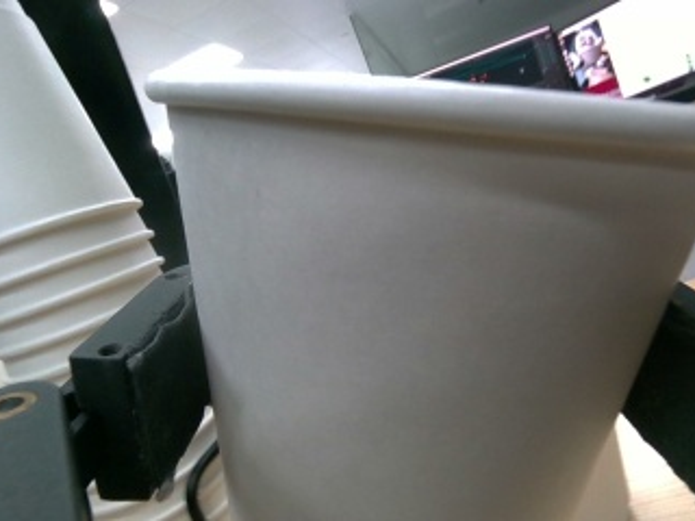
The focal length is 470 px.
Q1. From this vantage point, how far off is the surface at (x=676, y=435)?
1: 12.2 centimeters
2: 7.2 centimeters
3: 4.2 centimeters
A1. 2: 7.2 centimeters

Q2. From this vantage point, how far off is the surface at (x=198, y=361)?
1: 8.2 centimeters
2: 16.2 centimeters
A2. 1: 8.2 centimeters

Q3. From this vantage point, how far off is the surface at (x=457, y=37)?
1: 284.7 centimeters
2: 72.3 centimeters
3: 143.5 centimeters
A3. 1: 284.7 centimeters

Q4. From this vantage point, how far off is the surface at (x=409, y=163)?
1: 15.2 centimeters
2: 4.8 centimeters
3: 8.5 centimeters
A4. 2: 4.8 centimeters

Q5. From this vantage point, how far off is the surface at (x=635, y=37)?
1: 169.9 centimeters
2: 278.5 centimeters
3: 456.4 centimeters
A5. 1: 169.9 centimeters

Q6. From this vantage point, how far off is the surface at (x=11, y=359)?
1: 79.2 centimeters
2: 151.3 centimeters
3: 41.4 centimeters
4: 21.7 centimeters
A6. 4: 21.7 centimeters

